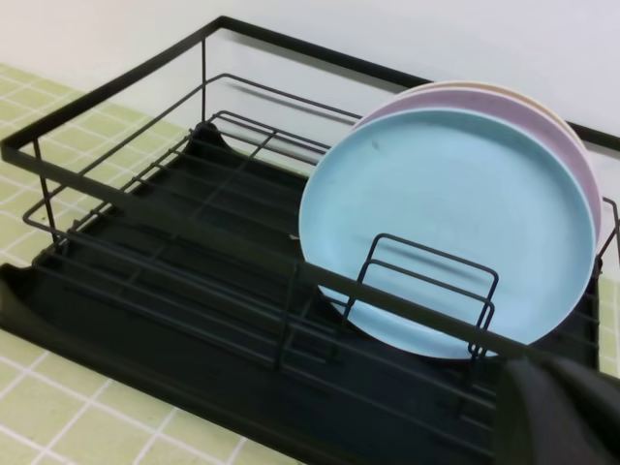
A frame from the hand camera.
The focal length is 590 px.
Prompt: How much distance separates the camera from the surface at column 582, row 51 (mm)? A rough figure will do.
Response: 472 mm from the camera.

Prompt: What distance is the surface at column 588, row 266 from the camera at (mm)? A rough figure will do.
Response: The camera is 372 mm from the surface at column 588, row 266.

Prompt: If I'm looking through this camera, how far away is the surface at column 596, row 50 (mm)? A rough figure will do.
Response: The camera is 468 mm from the surface at column 596, row 50.

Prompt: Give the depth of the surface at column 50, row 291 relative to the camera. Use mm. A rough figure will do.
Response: Somewhere near 425 mm.

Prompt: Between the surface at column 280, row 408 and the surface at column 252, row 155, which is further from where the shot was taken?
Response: The surface at column 252, row 155 is farther.

